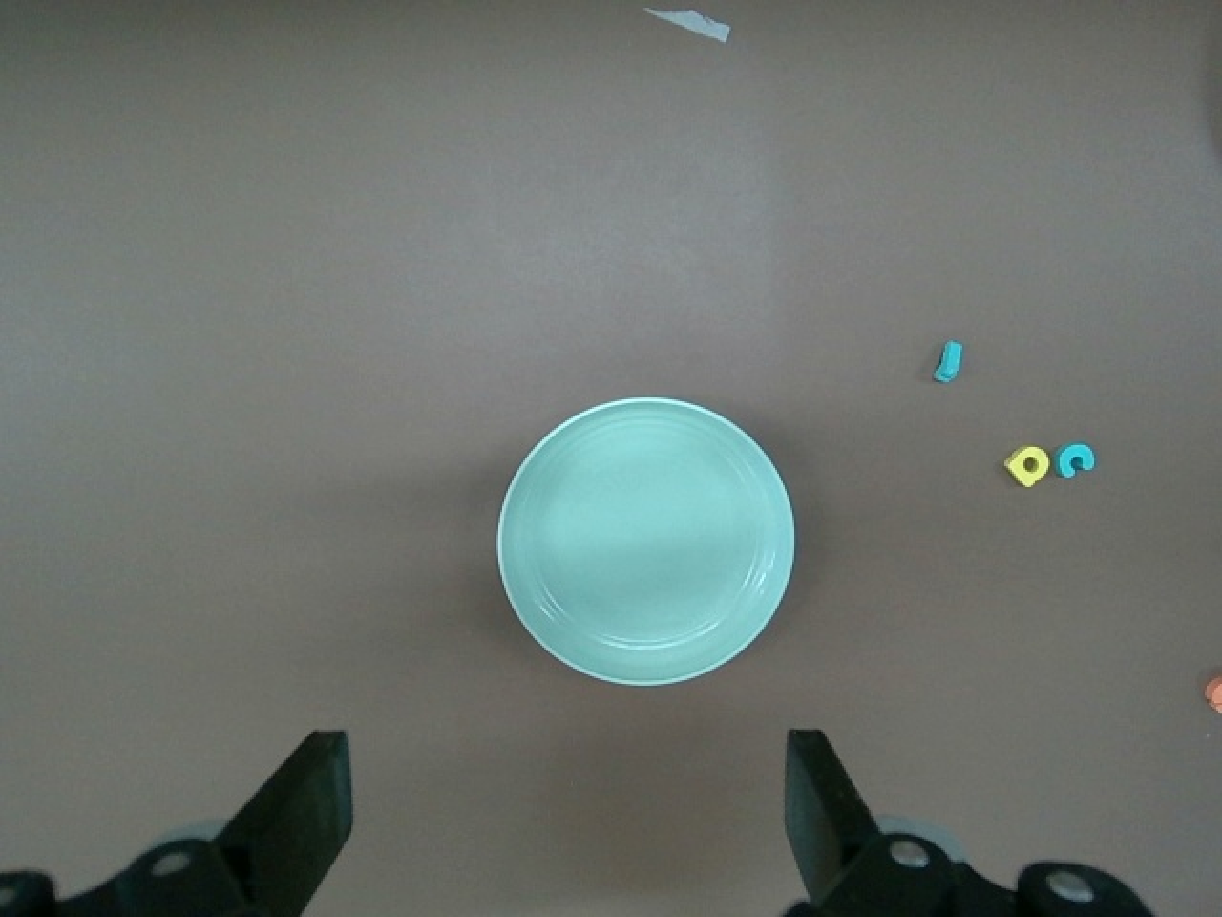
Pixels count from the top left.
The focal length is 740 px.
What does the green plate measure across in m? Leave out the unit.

0.195

